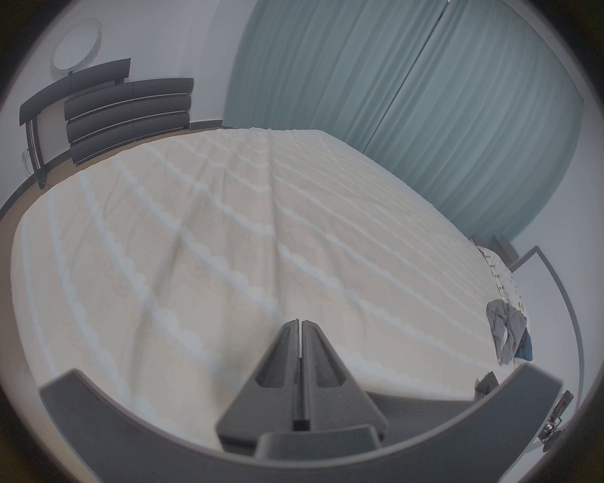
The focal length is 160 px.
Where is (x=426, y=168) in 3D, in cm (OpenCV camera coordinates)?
(98.2, -57.0, 101.6)

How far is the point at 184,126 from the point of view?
50.09 inches

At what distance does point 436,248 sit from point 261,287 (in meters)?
0.550

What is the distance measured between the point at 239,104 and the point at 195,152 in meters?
1.855

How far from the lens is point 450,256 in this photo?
0.458 m

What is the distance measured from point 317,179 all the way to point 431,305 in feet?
1.253

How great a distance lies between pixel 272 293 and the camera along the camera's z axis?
163 mm

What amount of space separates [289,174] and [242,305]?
1.000ft

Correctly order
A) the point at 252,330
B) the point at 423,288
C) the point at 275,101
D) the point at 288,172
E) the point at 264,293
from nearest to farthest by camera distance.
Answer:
the point at 252,330 < the point at 264,293 < the point at 423,288 < the point at 288,172 < the point at 275,101

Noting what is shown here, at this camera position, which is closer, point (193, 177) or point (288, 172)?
point (193, 177)

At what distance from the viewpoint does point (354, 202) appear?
385 millimetres

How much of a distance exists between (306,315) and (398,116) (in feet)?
4.725

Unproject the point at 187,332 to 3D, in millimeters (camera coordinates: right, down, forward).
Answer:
(-101, 80, 114)

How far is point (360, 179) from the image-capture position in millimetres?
546

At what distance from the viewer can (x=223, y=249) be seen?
180mm

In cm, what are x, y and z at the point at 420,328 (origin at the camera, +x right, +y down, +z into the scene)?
(19.4, 14.1, 20.9)

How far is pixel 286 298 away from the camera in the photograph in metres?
0.170

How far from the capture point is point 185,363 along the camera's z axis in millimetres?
98

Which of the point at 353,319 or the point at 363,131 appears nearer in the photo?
the point at 353,319

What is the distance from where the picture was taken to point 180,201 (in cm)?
19.7

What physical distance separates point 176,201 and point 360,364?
315 mm

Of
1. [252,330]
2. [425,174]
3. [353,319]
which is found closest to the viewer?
[252,330]

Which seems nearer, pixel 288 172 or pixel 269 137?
pixel 288 172
